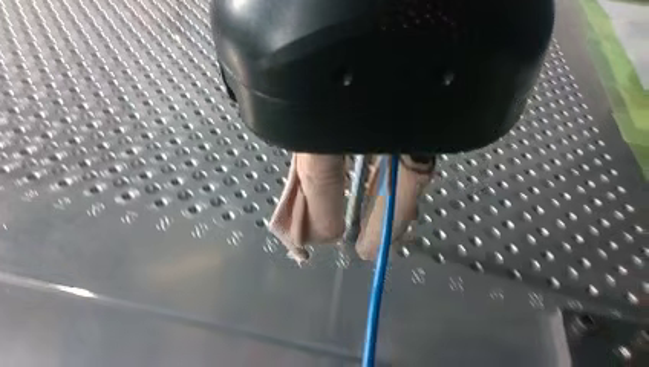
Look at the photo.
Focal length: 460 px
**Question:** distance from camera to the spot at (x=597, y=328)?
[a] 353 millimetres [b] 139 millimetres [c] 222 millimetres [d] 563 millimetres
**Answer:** [c] 222 millimetres

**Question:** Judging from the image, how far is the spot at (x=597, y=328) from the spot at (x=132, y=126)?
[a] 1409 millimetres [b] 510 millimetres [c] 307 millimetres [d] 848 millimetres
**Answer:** [c] 307 millimetres

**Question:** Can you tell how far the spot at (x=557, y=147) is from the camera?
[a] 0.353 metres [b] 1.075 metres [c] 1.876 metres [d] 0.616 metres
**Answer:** [a] 0.353 metres

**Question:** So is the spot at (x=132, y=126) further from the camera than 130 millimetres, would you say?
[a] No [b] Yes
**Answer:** [b] Yes

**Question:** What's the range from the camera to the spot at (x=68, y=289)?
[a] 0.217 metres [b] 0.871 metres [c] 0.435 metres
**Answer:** [a] 0.217 metres

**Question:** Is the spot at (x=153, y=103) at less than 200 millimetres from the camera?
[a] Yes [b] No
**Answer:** [b] No

